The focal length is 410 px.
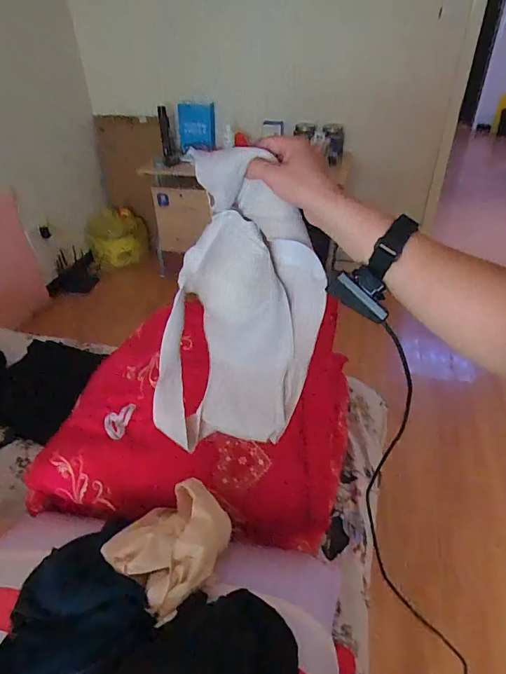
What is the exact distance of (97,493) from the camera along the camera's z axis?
31.14 inches

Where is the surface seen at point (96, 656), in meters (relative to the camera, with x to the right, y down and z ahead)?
(-0.191, 0.390, 0.507)

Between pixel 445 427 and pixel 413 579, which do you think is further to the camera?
pixel 445 427

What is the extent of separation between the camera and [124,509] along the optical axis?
0.799 meters

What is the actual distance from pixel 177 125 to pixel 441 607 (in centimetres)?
272.9

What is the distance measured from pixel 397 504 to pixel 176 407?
116.0 centimetres

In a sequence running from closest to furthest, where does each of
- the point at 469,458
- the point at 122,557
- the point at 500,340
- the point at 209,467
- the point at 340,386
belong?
the point at 500,340, the point at 122,557, the point at 209,467, the point at 340,386, the point at 469,458

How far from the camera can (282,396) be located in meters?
0.628

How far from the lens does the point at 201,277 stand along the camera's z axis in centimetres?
60.6

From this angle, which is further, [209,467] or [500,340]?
[209,467]

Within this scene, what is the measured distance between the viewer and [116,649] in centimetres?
51.1

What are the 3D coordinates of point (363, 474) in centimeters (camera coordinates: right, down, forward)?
(28.9, 36.1, 108.7)

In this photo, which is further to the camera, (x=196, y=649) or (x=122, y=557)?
(x=122, y=557)

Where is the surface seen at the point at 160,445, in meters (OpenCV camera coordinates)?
(-0.176, 0.208, 0.794)

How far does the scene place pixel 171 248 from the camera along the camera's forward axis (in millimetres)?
2866

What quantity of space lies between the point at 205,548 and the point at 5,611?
0.984 ft

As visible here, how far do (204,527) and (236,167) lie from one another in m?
0.498

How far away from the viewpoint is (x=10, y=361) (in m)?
1.476

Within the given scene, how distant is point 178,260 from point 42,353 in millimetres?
1387

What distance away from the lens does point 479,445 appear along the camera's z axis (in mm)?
1573

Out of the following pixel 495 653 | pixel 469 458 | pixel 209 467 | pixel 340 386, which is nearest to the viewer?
pixel 209 467

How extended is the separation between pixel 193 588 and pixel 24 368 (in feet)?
4.014

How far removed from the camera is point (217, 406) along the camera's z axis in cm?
64.2
